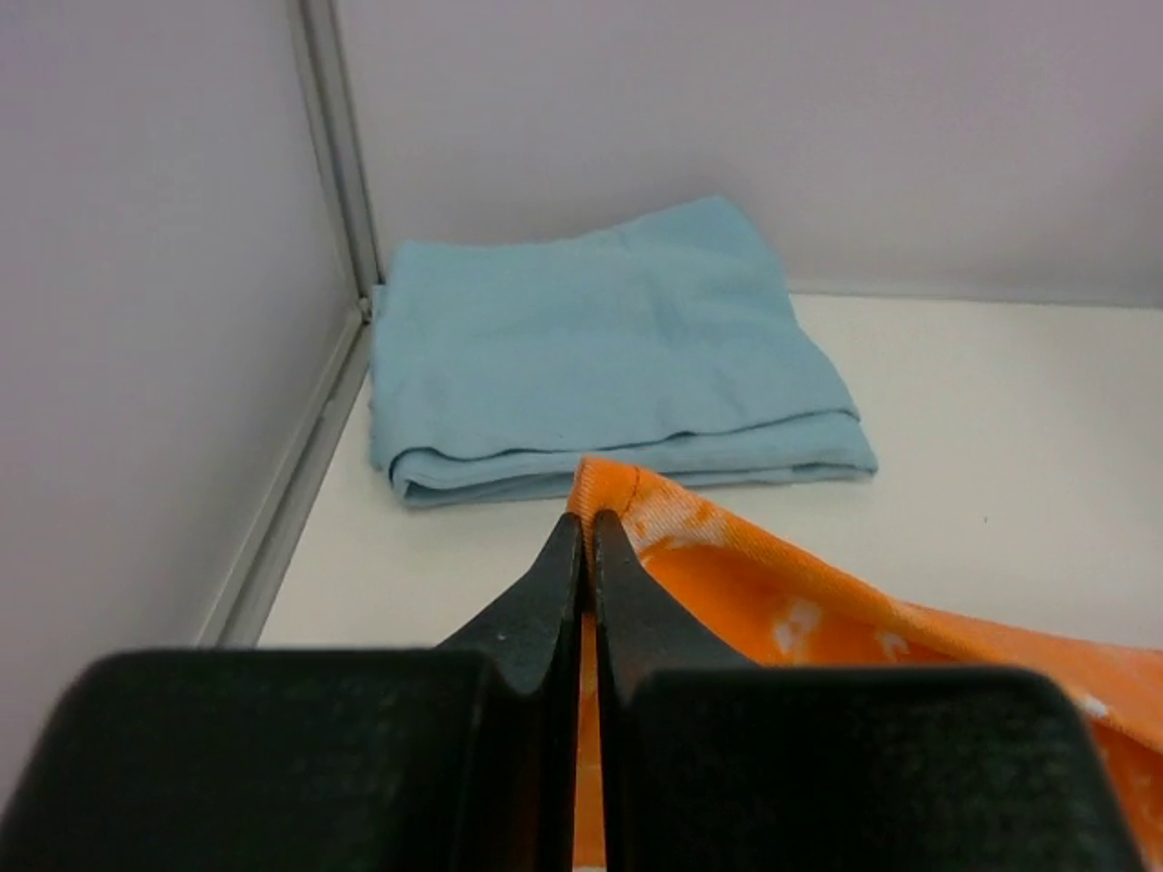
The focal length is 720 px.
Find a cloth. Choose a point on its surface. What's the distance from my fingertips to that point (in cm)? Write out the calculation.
Where the fingertips would meet: pixel (583, 527), depth: about 14.9 cm
Cloth: pixel (644, 340), depth: about 54.3 cm
Ahead = object depth - fingertip depth = 54.3 - 14.9 = 39.4 cm
Right of the fingertips: about 4.2 cm
Down from the fingertips: about -9.3 cm
Distance = sqrt(ahead^2 + right^2 + down^2) = sqrt(39.4^2 + 4.2^2 + (-9.3)^2) = 40.7 cm
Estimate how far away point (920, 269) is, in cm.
68.3
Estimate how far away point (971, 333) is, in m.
0.629
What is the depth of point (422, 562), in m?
0.422
